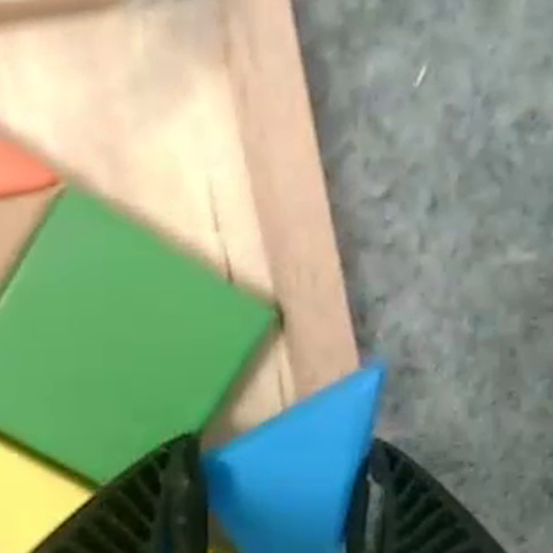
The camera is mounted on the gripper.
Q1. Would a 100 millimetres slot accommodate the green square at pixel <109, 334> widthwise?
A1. yes

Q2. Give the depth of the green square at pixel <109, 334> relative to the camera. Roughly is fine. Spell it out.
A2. one hundred forty millimetres

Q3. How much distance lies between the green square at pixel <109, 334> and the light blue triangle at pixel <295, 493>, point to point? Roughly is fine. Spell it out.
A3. forty-four millimetres

